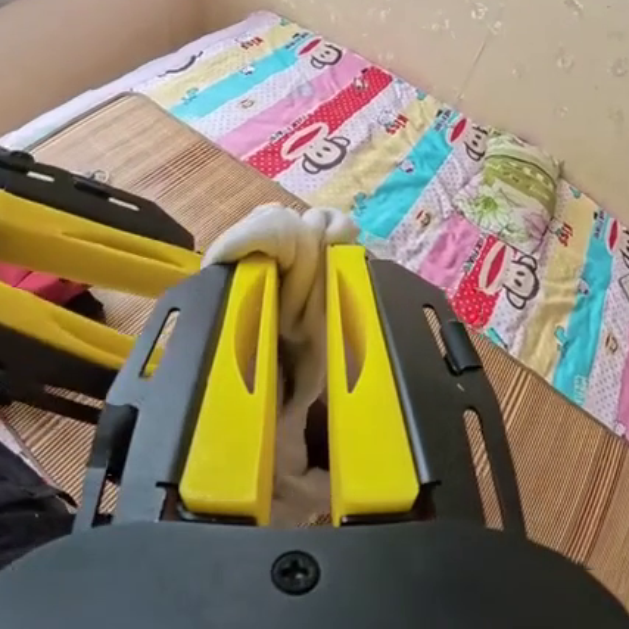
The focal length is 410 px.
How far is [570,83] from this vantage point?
3.695 ft

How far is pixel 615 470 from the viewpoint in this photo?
2.908 feet

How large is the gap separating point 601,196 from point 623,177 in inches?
4.86

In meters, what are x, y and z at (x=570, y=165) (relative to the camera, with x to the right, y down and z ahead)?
(0.991, -0.530, 1.336)

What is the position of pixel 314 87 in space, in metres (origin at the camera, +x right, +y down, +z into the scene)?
(0.007, -0.831, 1.371)

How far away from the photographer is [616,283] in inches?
47.40

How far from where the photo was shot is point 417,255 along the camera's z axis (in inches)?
43.78

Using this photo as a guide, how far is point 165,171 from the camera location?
41.55 inches

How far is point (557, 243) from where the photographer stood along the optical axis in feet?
4.051

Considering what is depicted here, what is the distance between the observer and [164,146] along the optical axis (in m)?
1.098

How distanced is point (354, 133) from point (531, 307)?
0.786 meters

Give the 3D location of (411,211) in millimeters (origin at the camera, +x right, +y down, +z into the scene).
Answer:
(292, -299, 1180)

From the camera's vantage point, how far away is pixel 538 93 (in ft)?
4.024

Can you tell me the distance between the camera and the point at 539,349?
1031 mm

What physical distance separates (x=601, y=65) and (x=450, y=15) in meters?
0.577

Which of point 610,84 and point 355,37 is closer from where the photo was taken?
point 610,84

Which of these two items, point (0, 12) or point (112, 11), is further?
point (112, 11)

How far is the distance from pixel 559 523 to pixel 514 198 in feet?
3.107

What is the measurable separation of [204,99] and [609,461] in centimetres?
163.3

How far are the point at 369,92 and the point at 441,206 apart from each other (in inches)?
22.81
